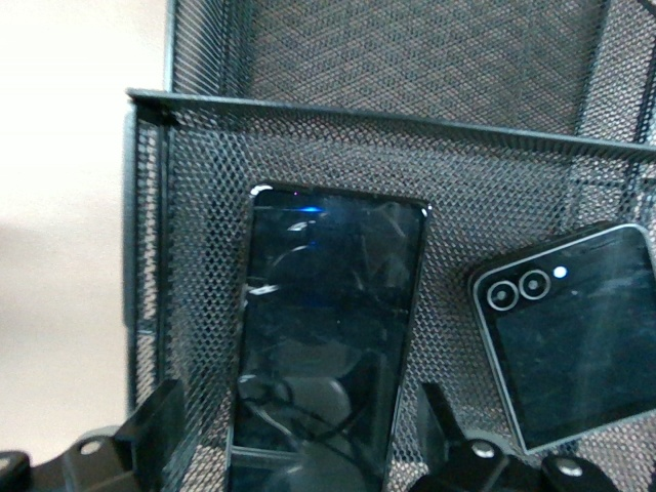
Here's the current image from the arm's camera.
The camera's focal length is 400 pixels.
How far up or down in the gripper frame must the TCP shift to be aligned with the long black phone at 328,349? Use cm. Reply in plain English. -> In the gripper frame, the long black phone at 328,349's up/down displacement from the approach line is 1.8 cm up.
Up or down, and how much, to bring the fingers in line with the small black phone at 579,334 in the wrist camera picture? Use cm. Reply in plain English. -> The tool-frame vertical offset from the gripper line to the small black phone at 579,334 comes out to 2.5 cm up.
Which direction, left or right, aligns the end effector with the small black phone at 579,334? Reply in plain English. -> The side of the gripper that the small black phone at 579,334 is on is the right.
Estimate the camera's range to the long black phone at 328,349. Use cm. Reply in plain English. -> Relative to the camera, the long black phone at 328,349 sits at a depth of 16.3 cm.
